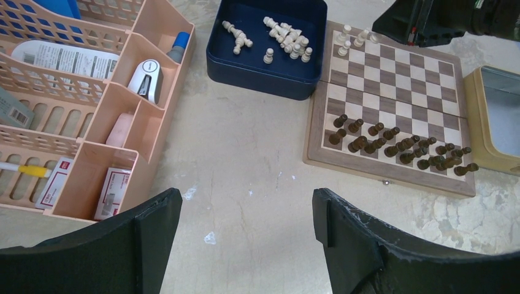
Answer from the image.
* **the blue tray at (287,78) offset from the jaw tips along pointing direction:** 275 mm.
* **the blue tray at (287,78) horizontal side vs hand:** Right.
